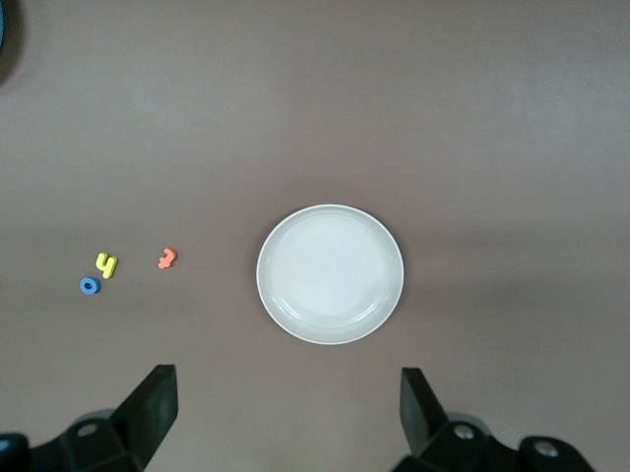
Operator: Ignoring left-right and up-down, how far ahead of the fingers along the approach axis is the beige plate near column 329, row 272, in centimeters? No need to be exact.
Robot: 37 cm or so.
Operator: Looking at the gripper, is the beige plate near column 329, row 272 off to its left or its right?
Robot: Right, I think.
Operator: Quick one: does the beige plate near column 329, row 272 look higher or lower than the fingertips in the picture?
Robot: In the picture, the beige plate near column 329, row 272 appears higher than the fingertips.
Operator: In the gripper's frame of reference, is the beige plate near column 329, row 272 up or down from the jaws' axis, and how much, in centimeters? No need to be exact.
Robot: Move 3 cm down.
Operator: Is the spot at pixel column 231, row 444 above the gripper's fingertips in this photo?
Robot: No.
